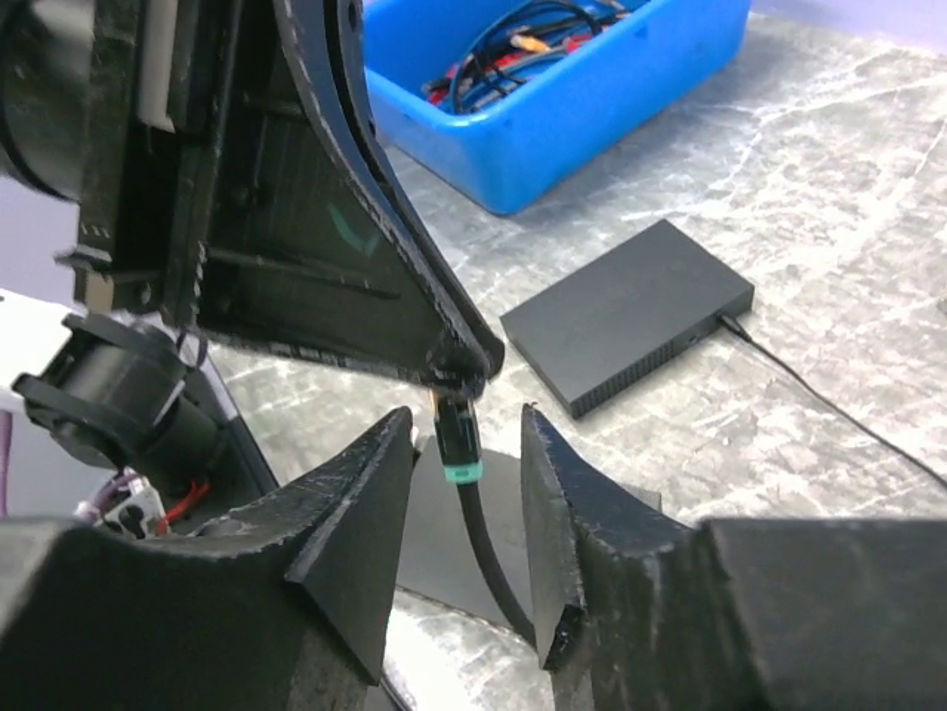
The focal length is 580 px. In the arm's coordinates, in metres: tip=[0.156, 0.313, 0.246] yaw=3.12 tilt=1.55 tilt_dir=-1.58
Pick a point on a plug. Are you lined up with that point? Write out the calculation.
Plug: at (460, 437)
Spot straight below the gripper: (594, 636)
Error right in the picture ≈ -0.009 m
Error up in the picture ≈ 0.012 m
Picture right, in the arm's axes = (cos(yaw), sin(yaw)) = (cos(3.12), sin(3.12)) = (-1.000, 0.022)
Picture up, in the arm's axes = (-sin(yaw), cos(yaw)) = (-0.022, -1.000)
Move = error right · picture right + error up · picture up = -0.009 · (-1.000, 0.022) + 0.012 · (-0.022, -1.000) = (0.009, -0.012) m
New position = tip + move = (0.156, 0.313) + (0.009, -0.012) = (0.165, 0.301) m
Length of the move = √(0.009² + (-0.012)²) = 0.015 m
Lined up (within 0.02 m)? 0.015 < 0.02, so yes
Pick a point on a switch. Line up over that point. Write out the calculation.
Switch: at (628, 311)
Spot straight below the gripper: (594, 636)
Error right in the picture ≈ 0.051 m
Error up in the picture ≈ 0.208 m
Picture right, in the arm's axes = (cos(yaw), sin(yaw)) = (cos(3.12), sin(3.12)) = (-1.000, 0.022)
Picture up, in the arm's axes = (-sin(yaw), cos(yaw)) = (-0.022, -1.000)
Move = error right · picture right + error up · picture up = 0.051 · (-1.000, 0.022) + 0.208 · (-0.022, -1.000) = (-0.056, -0.207) m
New position = tip + move = (0.156, 0.313) + (-0.056, -0.207) = (0.100, 0.106) m
Length of the move = √((-0.056)² + (-0.207)²) = 0.214 m
Lined up already (within 0.02 m)? 0.214 ≥ 0.02, so no
